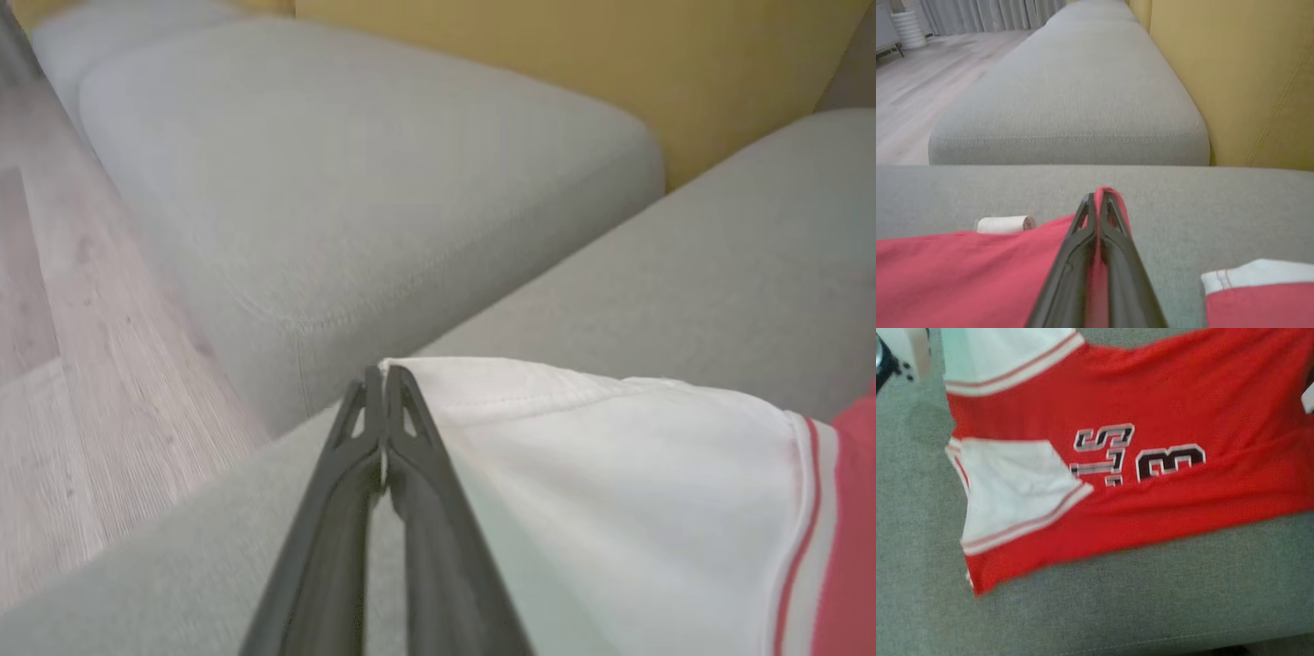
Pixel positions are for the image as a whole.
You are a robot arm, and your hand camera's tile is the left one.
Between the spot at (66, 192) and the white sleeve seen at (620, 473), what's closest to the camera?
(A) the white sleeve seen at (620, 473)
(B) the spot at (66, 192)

A

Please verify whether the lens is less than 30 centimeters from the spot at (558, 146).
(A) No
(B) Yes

A

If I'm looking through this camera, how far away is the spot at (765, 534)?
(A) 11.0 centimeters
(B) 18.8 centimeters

B

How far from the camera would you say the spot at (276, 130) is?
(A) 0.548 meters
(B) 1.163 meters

A

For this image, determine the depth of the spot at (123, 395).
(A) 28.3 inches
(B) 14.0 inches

A

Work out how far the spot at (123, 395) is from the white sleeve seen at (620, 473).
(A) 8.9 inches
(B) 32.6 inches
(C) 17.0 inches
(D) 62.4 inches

B

